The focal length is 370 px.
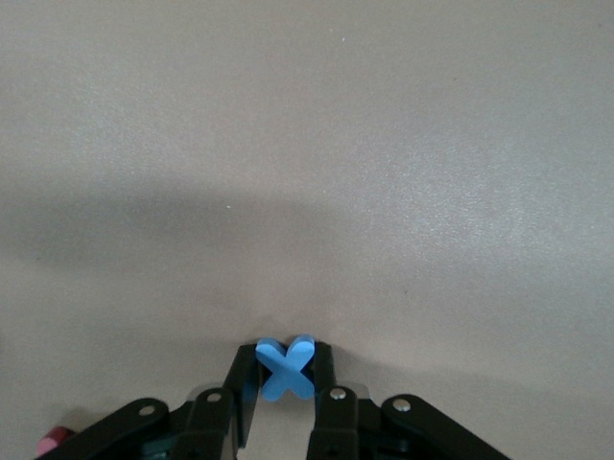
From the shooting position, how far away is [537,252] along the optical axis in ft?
0.516

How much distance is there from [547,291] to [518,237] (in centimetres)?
2.7

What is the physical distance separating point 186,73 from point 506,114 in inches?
5.30

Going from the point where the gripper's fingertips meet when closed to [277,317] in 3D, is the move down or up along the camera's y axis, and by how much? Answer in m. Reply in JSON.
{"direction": "up", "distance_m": 0.023}

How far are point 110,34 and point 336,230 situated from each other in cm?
12.3

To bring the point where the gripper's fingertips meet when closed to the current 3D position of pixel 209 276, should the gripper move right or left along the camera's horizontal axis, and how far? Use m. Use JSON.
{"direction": "left", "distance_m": 0.031}

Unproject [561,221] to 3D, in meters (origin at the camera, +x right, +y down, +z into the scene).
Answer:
(0.108, -0.004, 0.157)

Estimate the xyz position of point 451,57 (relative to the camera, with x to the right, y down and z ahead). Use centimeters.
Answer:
(5.9, -7.3, 15.4)

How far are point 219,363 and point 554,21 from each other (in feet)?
0.663

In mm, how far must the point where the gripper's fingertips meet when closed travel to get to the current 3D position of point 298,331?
20

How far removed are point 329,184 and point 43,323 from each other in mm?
135

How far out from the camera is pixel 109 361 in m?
0.157

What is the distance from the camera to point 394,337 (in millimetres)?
158

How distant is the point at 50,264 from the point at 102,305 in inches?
1.09

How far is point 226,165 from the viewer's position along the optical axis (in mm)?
154

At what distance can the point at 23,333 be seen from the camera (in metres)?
0.156

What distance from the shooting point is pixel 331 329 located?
157 mm

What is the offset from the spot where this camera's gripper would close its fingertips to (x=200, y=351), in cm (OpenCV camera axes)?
(-3.6, -0.9, -0.7)

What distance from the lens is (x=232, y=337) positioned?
157mm

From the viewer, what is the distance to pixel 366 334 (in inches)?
6.21

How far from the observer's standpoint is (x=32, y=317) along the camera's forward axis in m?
0.156

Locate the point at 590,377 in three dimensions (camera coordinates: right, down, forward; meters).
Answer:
(0.122, 0.063, 0.160)
